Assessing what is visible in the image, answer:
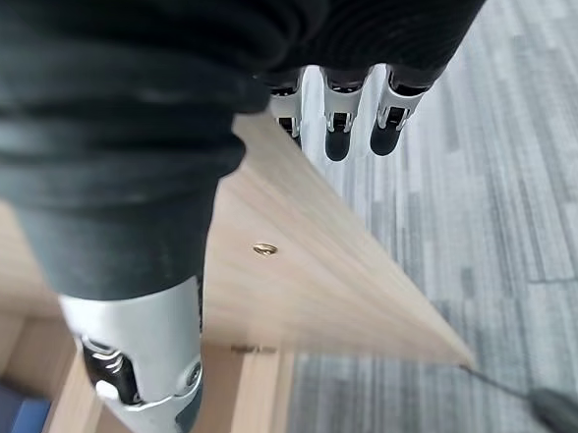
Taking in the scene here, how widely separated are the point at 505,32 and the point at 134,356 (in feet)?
3.805

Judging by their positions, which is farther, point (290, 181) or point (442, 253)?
point (442, 253)

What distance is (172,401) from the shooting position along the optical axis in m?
0.100

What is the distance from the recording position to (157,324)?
0.200 feet

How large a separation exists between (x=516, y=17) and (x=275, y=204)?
113.4 cm

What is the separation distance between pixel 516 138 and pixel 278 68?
85.9 cm

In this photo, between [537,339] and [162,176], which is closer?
[162,176]

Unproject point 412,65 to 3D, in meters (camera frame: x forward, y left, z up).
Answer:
(0.095, -0.037, 0.045)

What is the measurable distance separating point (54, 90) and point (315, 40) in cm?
5.9

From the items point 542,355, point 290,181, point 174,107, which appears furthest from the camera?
point 542,355

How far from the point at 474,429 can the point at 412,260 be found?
0.346m

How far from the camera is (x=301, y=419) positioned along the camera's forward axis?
0.704m

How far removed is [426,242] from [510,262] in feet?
0.552

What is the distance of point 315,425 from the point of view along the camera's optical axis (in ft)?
2.245

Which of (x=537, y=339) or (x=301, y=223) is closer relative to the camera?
(x=301, y=223)

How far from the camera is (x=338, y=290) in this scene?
0.206 metres

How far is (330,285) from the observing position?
0.646ft

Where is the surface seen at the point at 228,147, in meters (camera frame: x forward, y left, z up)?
(0.061, 0.012, 0.013)

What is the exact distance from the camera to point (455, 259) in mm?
707

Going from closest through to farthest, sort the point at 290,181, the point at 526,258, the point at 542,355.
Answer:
the point at 290,181 < the point at 542,355 < the point at 526,258

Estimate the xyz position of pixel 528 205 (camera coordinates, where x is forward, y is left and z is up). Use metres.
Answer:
(0.680, -0.513, 0.023)

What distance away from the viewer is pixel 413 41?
0.261ft

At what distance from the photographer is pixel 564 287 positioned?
592 millimetres
